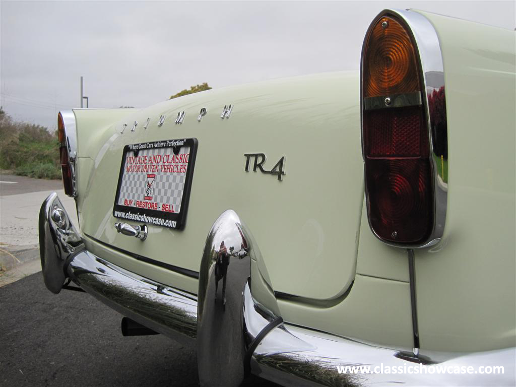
Query: Depth comparison between the tr 4 badge at (260, 163) and the chrome trunk latch at (132, 230): which is farther?
Result: The chrome trunk latch
Query: How far off is the chrome tail light bezel at (428, 85) from whoever took this picture in cm?
Result: Approx. 77.6 cm
Query: Please determine how far apart the chrome tail light bezel at (428, 85) and the amber turn signal lens at (389, 61) are. (in cm)
Result: Approx. 5.7 cm
Query: In this picture, how far from the camera is the license plate at (156, 183) in cm?
Result: Approx. 118.9 cm
Query: Work out how far the red tail lamp lens at (395, 138) is from the camera's viewpoint. (in cm)
Result: Approx. 80.0 cm
Query: How far off is the amber turn signal lens at (389, 61) from whoever took this picture in cm?
Result: Approx. 80.1 cm
Query: Where along the depth axis is the surface at (489, 252), counting from the camera in cm?
Result: Approx. 80.4 cm
